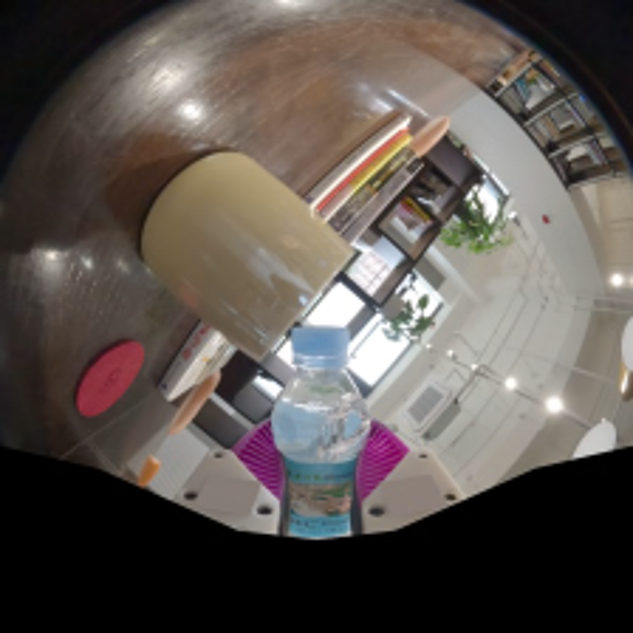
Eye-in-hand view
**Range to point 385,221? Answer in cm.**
149 cm

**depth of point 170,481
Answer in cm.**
220 cm

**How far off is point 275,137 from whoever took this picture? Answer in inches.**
5 in

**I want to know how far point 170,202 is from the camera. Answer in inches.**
3 in

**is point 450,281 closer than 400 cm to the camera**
Nope

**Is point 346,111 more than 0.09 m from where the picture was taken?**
Yep

